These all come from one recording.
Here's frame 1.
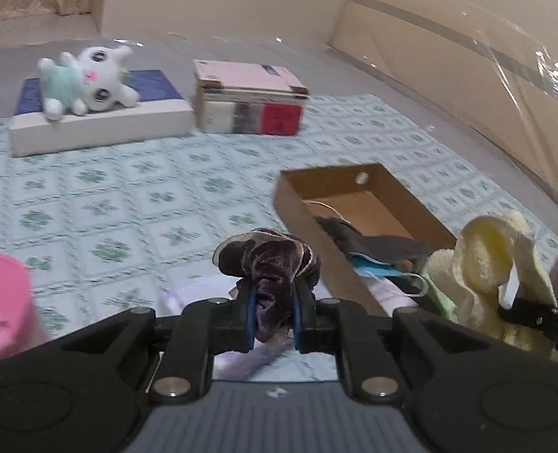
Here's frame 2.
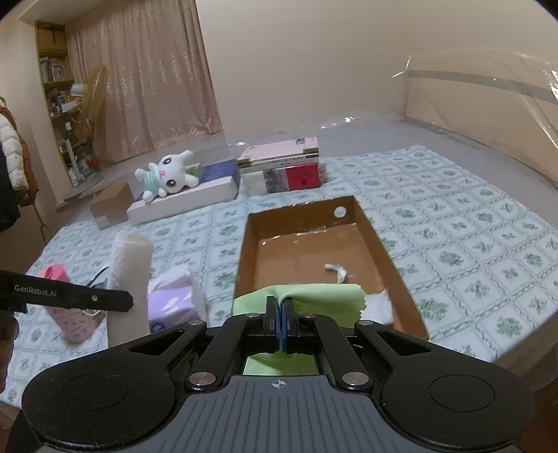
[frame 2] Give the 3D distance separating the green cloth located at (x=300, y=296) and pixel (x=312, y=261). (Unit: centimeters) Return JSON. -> {"estimate_cm": 33.0}
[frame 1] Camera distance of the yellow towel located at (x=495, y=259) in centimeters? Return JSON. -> {"estimate_cm": 20.5}
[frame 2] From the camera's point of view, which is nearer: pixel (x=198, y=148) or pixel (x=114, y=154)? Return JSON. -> {"estimate": "pixel (x=198, y=148)"}
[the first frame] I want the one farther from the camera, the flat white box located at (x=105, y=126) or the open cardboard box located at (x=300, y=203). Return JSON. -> {"estimate": "flat white box"}
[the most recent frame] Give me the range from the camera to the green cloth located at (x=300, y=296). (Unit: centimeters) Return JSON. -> {"estimate_cm": 13.0}
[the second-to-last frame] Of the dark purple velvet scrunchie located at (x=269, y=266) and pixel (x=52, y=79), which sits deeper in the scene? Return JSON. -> {"estimate": "pixel (x=52, y=79)"}
